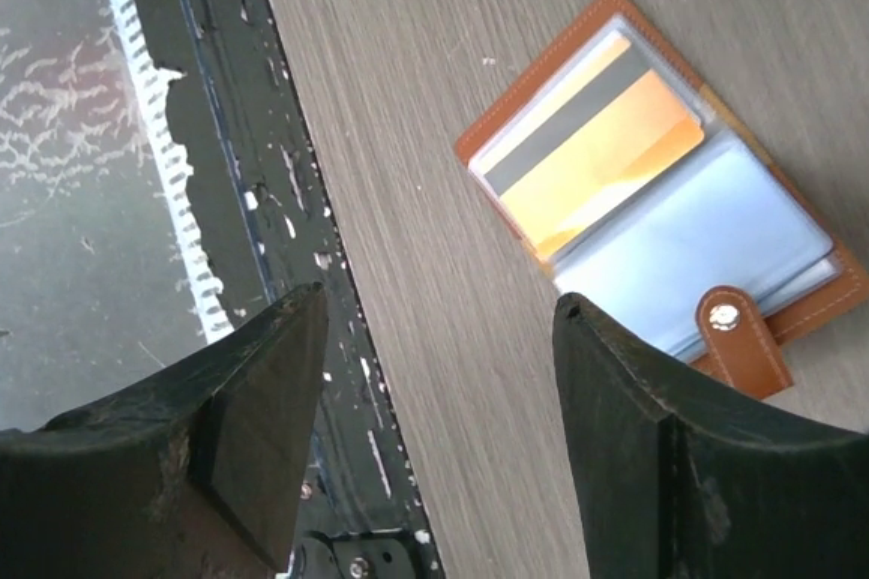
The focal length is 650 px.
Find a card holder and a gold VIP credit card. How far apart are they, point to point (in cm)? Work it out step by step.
Card holder: pixel (667, 158), depth: about 25.9 cm
Gold VIP credit card: pixel (605, 129), depth: about 26.9 cm
Offset across the image: about 2.6 cm
Depth offset = 26.9 - 25.9 = 1.0 cm
Distance = sqrt(offset across the image^2 + depth offset^2) = sqrt(2.6^2 + 1.0^2) = 2.8 cm
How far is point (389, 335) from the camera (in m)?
0.349
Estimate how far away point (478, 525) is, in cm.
33.3
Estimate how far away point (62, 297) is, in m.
0.492
